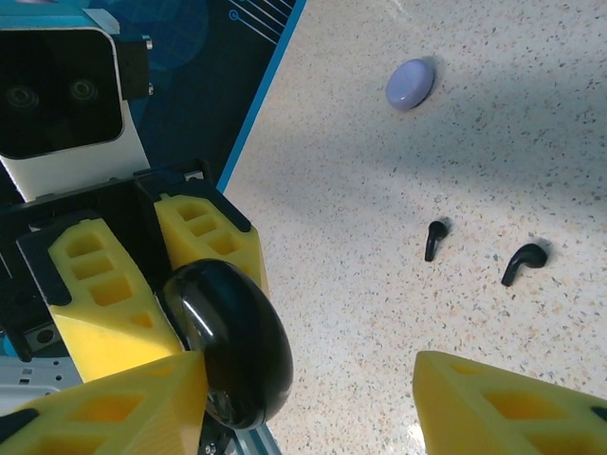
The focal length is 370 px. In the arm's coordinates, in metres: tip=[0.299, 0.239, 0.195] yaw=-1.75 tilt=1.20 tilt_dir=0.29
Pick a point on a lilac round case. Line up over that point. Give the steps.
Lilac round case: at (410, 84)
Spot straight below the gripper: (310, 369)
Gap right in the picture ≈ -0.041 m, ignoring height (the point only appears right of the landing spot because of the viewpoint)
Gap up in the picture ≈ 0.275 m
Picture right, in the arm's axes = (cos(yaw), sin(yaw)) = (cos(-1.75), sin(-1.75)) = (-0.178, -0.984)
Picture up, in the arm's axes = (-sin(yaw), cos(yaw)) = (0.984, -0.178)
Move = gap right × picture right + gap up × picture up = -0.041 × (-0.178, -0.984) + 0.275 × (0.984, -0.178) = (0.278, -0.009) m
Target = tip + move = (0.299, 0.239) + (0.278, -0.009) = (0.577, 0.230) m
Length of the move = √(0.278² + (-0.009)²) = 0.278 m
Lined up already (within 0.02 m)? 0.278 ≥ 0.02, so no
